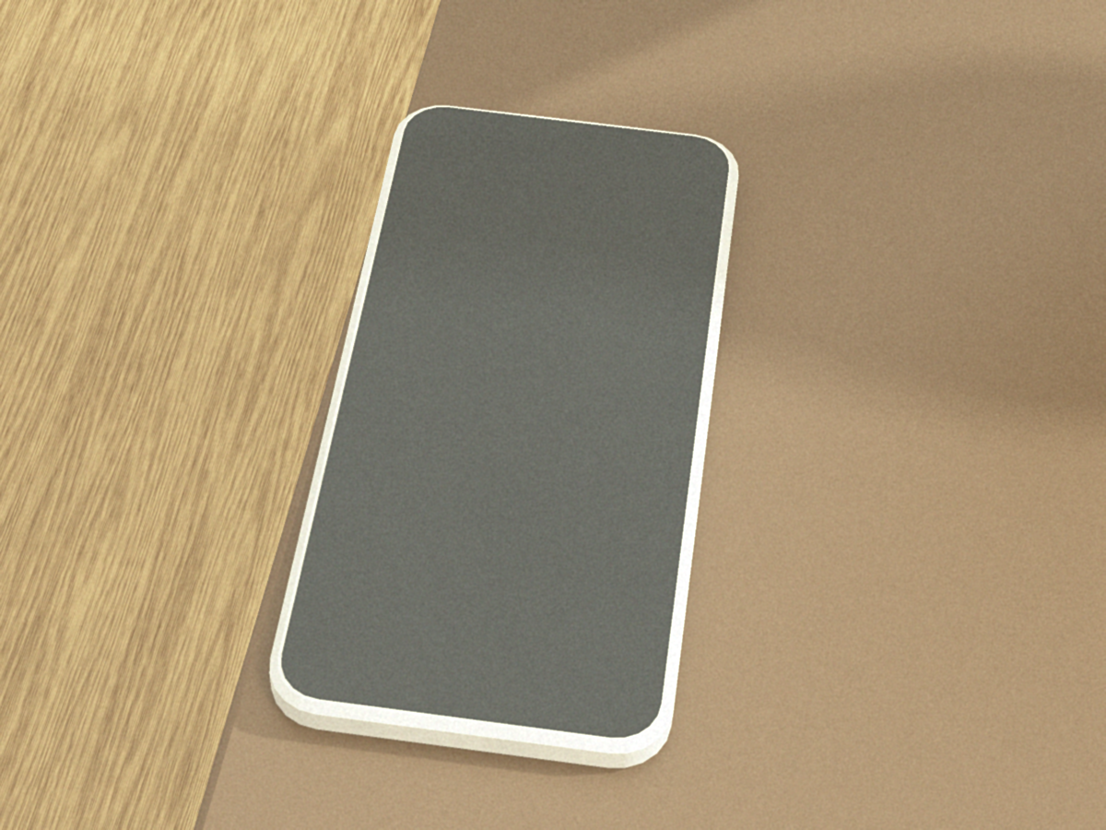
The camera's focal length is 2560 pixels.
Q1. What's the camera depth reading for the phone at <515, 443>? (Unit: m)
A1. approximately 0.468 meters

Q2. Checking: how far is the surface at <450, 580> from my camera right now? (Unit: m)
A2. approximately 0.449 meters

Q3. How far is the surface at <296, 539> from where the picture was taken? (Unit: m)
A3. approximately 0.464 meters

Q4. i need the depth for the surface at <393, 132>
(Unit: m)
A4. approximately 1.782 meters

Q5. For the surface at <325, 356> and the surface at <418, 228>, whose distance to the camera is larger?
A5. the surface at <325, 356>

